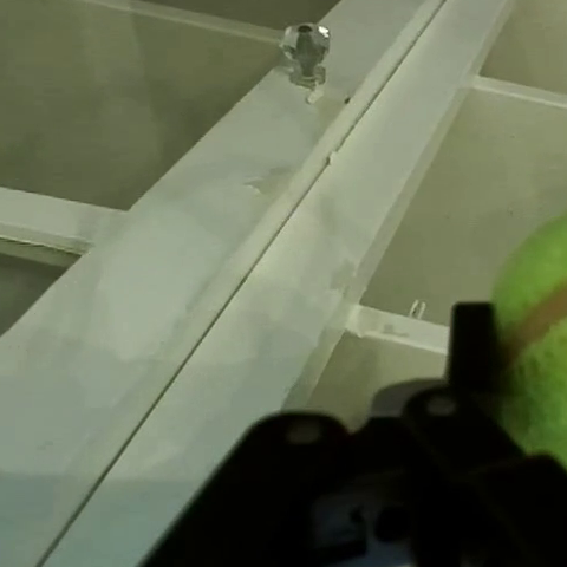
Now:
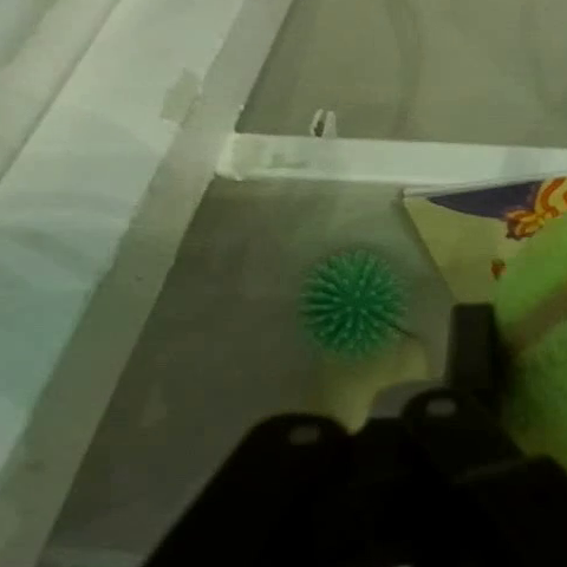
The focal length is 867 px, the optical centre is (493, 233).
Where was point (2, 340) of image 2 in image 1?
[233, 409]
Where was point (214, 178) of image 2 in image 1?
[344, 333]
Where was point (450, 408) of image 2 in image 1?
on the gripper
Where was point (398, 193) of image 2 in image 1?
hidden
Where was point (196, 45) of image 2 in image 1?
[352, 244]
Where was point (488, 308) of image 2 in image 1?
on the gripper
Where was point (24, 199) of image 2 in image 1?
[241, 323]
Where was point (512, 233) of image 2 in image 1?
hidden
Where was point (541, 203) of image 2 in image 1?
hidden
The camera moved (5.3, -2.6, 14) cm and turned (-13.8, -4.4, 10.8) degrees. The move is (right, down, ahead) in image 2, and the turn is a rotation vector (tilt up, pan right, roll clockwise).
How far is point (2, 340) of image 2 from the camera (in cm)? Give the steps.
In image 1: (233, 409)
Lens distortion: small
With the camera's turn undone = (233, 409) rotated by (13.8, 4.4, -10.8) degrees = (326, 235)
Shift in x = 326 - 2 = 324 px
Pixels from centre = 326 - 493 = -167 px
Depth = (focal length * move right - pixels from centre * move ahead) / shift = (867 * 5.3 - (-167) * 14) / 324 = (4595.1 - (-2338)) / 324 = 6933.1 / 324 = 21.4 cm
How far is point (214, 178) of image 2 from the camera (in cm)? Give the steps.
In image 1: (344, 333)
Lens distortion: small
With the camera's turn undone = (344, 333) rotated by (13.8, 4.4, -10.8) degrees = (413, 144)
Shift in x = 413 - 214 = 199 px
Pixels from centre = 413 - 493 = -80 px
Depth = (focal length * move right - pixels from centre * move ahead) / shift = (867 * 5.3 - (-80) * 14) / 199 = (4595.1 - (-1120)) / 199 = 5715.1 / 199 = 28.7 cm
